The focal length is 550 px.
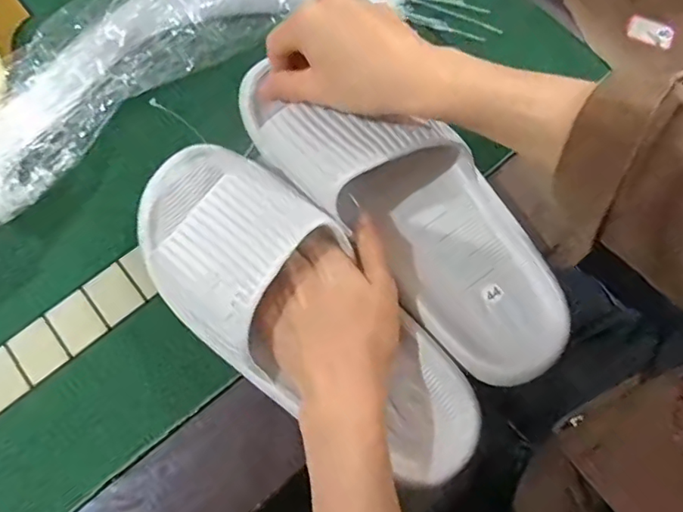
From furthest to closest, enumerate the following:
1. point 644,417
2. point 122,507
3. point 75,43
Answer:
point 75,43 → point 122,507 → point 644,417

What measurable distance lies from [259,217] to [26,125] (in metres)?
0.202

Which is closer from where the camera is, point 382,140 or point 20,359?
point 382,140

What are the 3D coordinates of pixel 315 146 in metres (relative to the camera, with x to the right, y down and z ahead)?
(-0.017, -0.071, 0.362)

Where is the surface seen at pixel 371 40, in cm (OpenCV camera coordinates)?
(1.8, -12.6, 32.3)

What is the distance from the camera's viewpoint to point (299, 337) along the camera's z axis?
13.25 inches

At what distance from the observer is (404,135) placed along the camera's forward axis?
35.6cm

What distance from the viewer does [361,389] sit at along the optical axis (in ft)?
1.044

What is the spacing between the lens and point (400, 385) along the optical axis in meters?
0.359

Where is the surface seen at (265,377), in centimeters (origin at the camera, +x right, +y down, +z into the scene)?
(-4.7, 7.6, 35.1)

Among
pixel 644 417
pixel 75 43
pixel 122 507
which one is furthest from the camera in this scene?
pixel 75 43

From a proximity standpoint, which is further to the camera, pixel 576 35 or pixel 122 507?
pixel 576 35

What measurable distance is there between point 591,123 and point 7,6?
0.485m

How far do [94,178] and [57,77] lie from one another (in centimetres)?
8.3

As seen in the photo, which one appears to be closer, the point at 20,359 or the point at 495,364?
the point at 495,364

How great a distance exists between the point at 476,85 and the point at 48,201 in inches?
12.50

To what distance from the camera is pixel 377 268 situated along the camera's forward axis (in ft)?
1.145

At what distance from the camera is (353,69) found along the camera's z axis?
33.4 cm

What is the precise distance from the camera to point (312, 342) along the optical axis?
333 millimetres

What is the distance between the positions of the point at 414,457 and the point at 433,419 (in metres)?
0.026

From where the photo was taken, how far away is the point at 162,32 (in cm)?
43.8

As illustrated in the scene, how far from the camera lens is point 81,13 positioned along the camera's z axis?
433 millimetres

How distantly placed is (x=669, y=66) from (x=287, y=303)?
1.145ft
